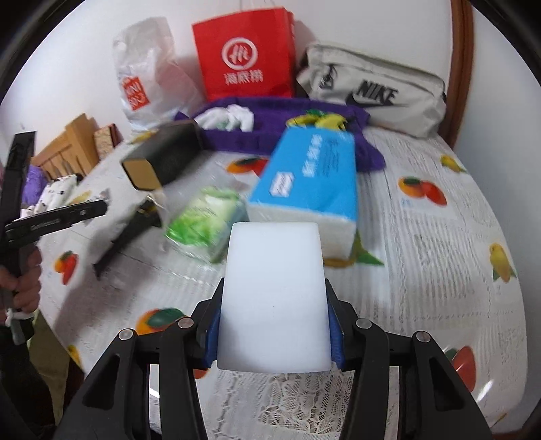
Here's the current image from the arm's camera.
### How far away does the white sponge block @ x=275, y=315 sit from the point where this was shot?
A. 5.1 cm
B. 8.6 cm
B

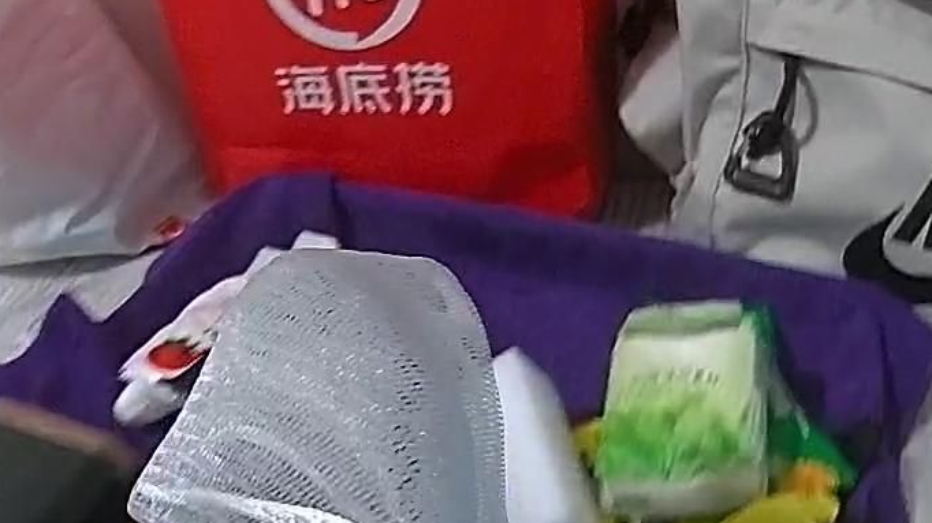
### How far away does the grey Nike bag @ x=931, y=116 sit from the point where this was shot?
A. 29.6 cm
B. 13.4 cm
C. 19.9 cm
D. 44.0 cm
A

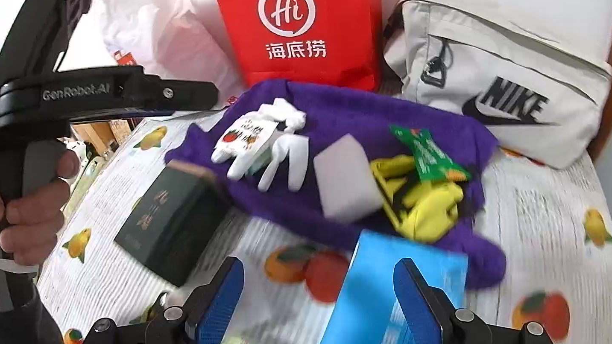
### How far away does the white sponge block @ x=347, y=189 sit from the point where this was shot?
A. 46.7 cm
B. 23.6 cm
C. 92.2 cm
B

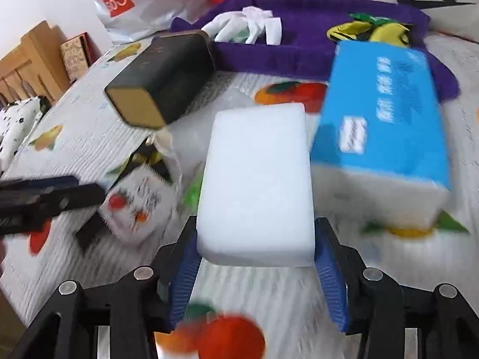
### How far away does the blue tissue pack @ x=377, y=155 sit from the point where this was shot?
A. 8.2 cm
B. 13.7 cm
B

